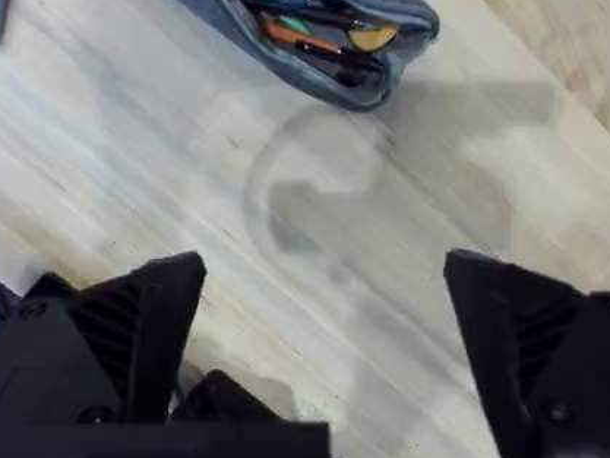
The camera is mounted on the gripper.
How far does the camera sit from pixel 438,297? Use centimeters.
That's 46.7cm.
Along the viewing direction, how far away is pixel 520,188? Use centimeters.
I'd say 43.6cm.
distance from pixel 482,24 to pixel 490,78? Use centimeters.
Looks like 4.1cm.
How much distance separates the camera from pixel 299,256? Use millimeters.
The camera is 466mm from pixel 299,256.
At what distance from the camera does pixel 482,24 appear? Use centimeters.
I'd say 40.5cm.
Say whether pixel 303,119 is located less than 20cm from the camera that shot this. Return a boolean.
False
